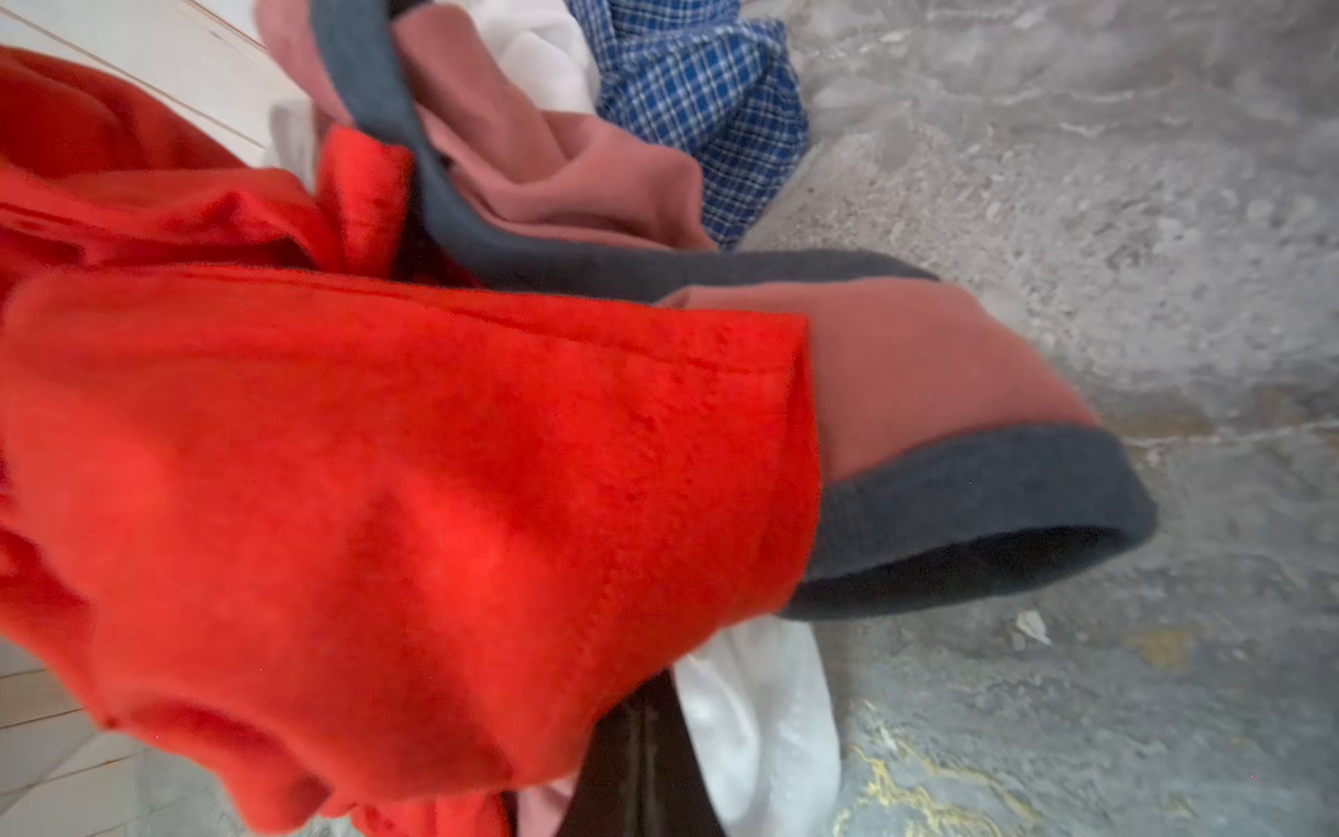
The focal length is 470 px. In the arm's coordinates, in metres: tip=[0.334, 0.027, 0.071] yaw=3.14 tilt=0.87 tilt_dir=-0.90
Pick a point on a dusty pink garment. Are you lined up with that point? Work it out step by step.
Dusty pink garment: pixel (936, 364)
Going straight down, the gripper lands at: (756, 614)
Offset right in the image ≈ 0.057 m
Offset up in the image ≈ 0.053 m
Image right, in the arm's axes = (cos(yaw), sin(yaw)) = (cos(3.14), sin(3.14)) = (-1.000, 0.002)
Image up, in the arm's axes = (-sin(yaw), cos(yaw)) = (-0.002, -1.000)
Move = offset right × image right + offset up × image up = 0.057 × (-1.000, 0.002) + 0.053 × (-0.002, -1.000) = (-0.057, -0.053) m
Goal = tip + move = (0.334, 0.027) + (-0.057, -0.053) = (0.277, -0.026) m
Distance to move = √((-0.057)² + (-0.053)²) = 0.078 m
Lined up (within 0.02 m)? 0.078 ≥ 0.02, so no
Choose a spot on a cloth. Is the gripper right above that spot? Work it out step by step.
Cloth: pixel (761, 723)
Going straight down, the gripper lands at: (756, 614)
Offset right in the image ≈ 0.005 m
Offset up in the image ≈ -0.024 m
Image right, in the arm's axes = (cos(yaw), sin(yaw)) = (cos(3.14), sin(3.14)) = (-1.000, 0.002)
Image up, in the arm's axes = (-sin(yaw), cos(yaw)) = (-0.002, -1.000)
Move = offset right × image right + offset up × image up = 0.005 × (-1.000, 0.002) + (-0.024) × (-0.002, -1.000) = (-0.005, 0.024) m
Goal = tip + move = (0.334, 0.027) + (-0.005, 0.024) = (0.329, 0.051) m
Distance to move = √((-0.005)² + 0.024²) = 0.025 m
Lined up (within 0.02 m)? 0.025 ≥ 0.02, so no
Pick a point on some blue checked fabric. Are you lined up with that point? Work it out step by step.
Blue checked fabric: pixel (702, 95)
Going straight down, the gripper lands at: (756, 614)
Offset right in the image ≈ 0.004 m
Offset up in the image ≈ 0.148 m
Image right, in the arm's axes = (cos(yaw), sin(yaw)) = (cos(3.14), sin(3.14)) = (-1.000, 0.002)
Image up, in the arm's axes = (-sin(yaw), cos(yaw)) = (-0.002, -1.000)
Move = offset right × image right + offset up × image up = 0.004 × (-1.000, 0.002) + 0.148 × (-0.002, -1.000) = (-0.004, -0.148) m
Goal = tip + move = (0.334, 0.027) + (-0.004, -0.148) = (0.330, -0.121) m
Distance to move = √((-0.004)² + (-0.148)²) = 0.148 m
Lined up (within 0.02 m)? 0.148 ≥ 0.02, so no
